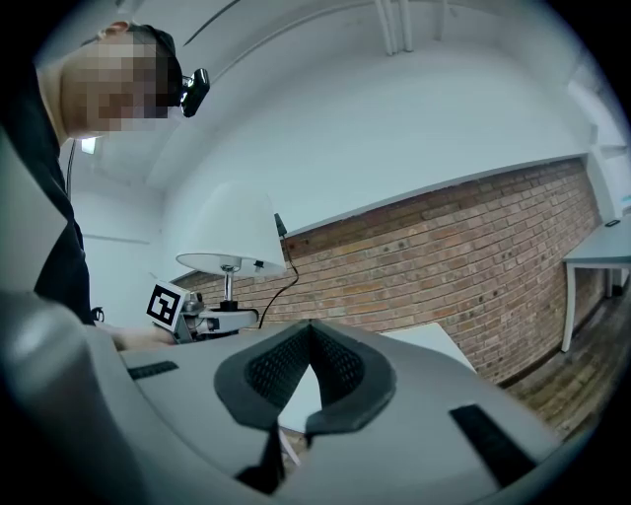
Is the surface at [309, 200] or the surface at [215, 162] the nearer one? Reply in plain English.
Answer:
Checking the surface at [309, 200] against the surface at [215, 162], the one with less depth is the surface at [309, 200].
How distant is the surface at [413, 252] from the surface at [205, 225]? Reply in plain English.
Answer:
distance from the surface at [205, 225] to the surface at [413, 252] is roughly 87 centimeters
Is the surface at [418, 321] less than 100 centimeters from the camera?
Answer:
Yes.
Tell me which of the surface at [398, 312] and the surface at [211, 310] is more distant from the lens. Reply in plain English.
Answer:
Comparing how far the surface at [398, 312] and the surface at [211, 310] are from the camera, the farther is the surface at [398, 312].
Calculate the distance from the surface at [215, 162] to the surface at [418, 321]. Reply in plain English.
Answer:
The estimated distance from the surface at [418, 321] to the surface at [215, 162] is 211 centimeters.
